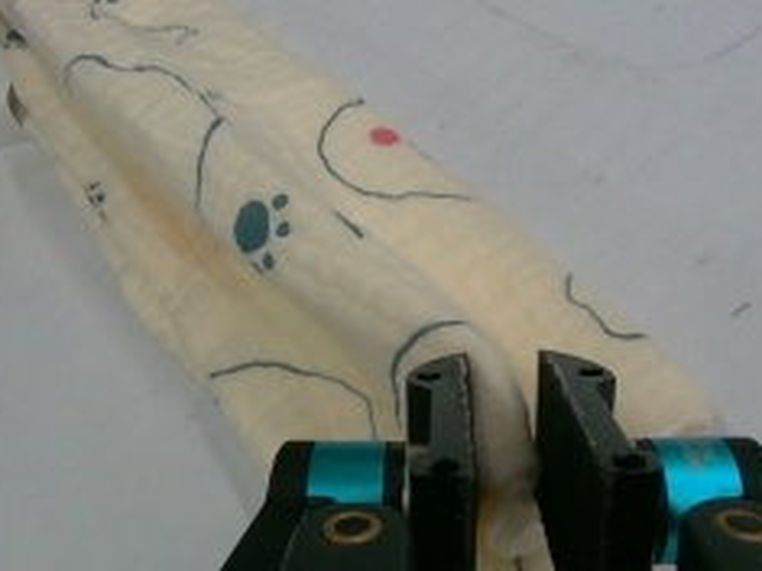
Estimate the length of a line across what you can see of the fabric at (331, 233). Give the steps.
Real span ≈ 7.5 cm
Endpoints: (206, 384), (410, 140)
Span in the image = sqrt((410 - 206)^2 + (384 - 140)^2) = 318 px
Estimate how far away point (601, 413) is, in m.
0.085
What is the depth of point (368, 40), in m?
0.226
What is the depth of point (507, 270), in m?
0.136
